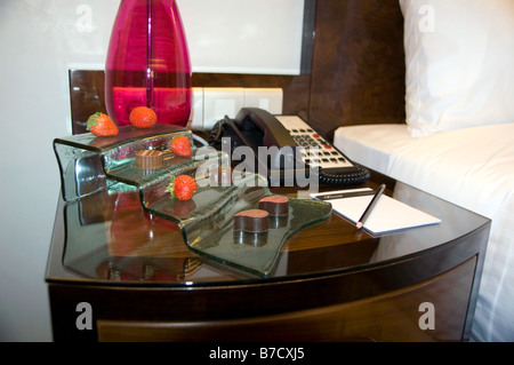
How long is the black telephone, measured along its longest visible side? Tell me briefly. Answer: Estimated 228 mm.
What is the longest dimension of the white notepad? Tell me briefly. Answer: It's about 150 mm long.
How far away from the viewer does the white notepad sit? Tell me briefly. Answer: Roughly 629 mm.
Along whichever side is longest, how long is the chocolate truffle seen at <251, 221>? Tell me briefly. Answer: 32 mm, roughly.
